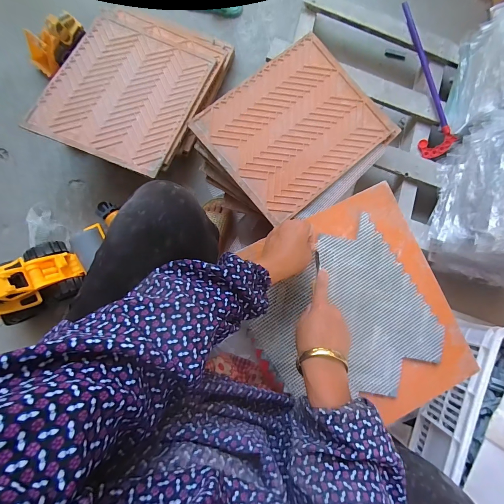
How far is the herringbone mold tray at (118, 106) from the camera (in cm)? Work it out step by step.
Endpoints: (51, 78), (183, 134)
Real size ≈ 29.7 cm
Size in the image = √((183 − 51)² + (134 − 78)²) = 143 px
Focal length ≈ 290 px
Distance = focal length × real size / size in the image = 290 × 29.7 / 143 = 60.2 cm
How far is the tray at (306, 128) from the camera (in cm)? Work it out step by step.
Endpoints: (223, 190), (350, 77)
Real size ≈ 35.4 cm
Size in the image = √((350 − 223)² + (190 − 77)²) = 170 px
Distance = focal length × real size / size in the image = 290 × 35.4 / 170 = 60.4 cm
